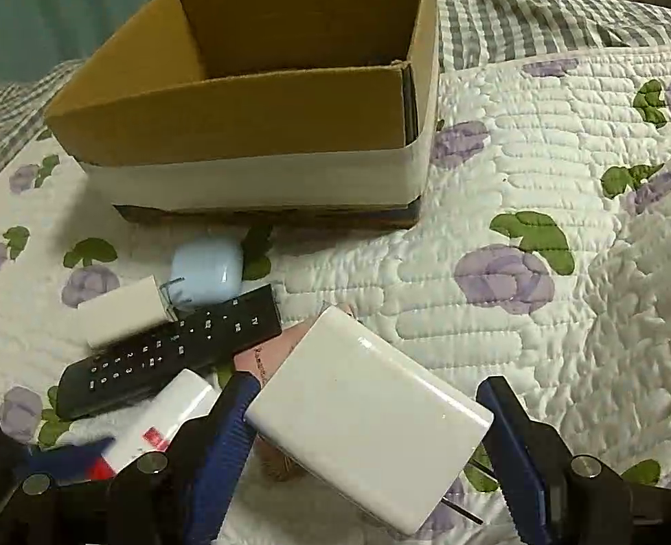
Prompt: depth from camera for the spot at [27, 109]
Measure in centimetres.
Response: about 49.4 centimetres

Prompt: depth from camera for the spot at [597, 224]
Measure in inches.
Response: about 7.8 inches

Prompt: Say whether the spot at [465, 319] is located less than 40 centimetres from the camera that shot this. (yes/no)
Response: yes

